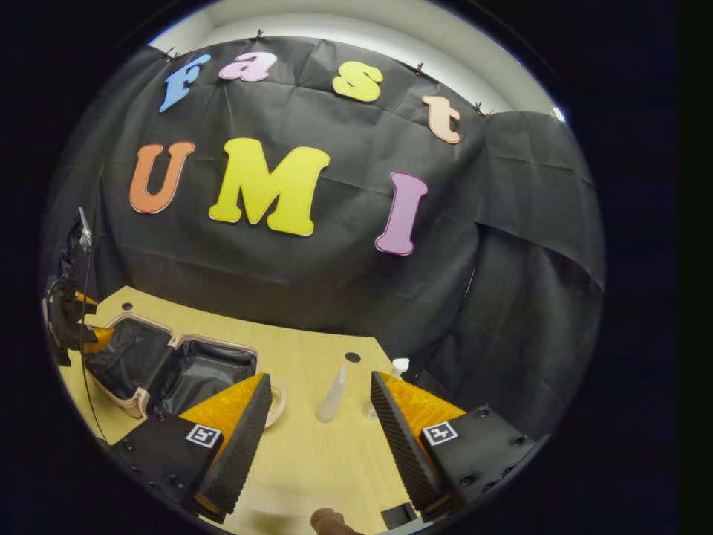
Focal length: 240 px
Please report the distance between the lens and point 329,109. 650 millimetres
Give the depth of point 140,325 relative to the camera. 426 millimetres
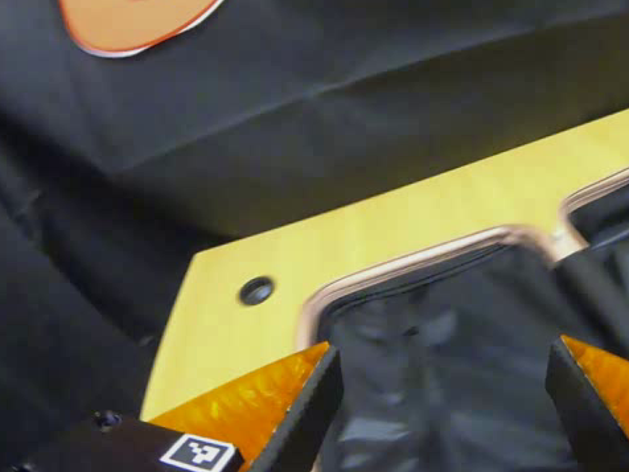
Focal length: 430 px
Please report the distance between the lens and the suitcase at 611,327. 218 millimetres
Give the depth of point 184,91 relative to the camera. 506 millimetres
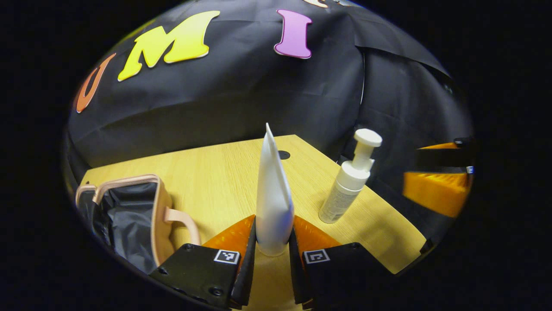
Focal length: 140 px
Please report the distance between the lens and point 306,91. 476 millimetres
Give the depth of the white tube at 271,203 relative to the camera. 86 millimetres
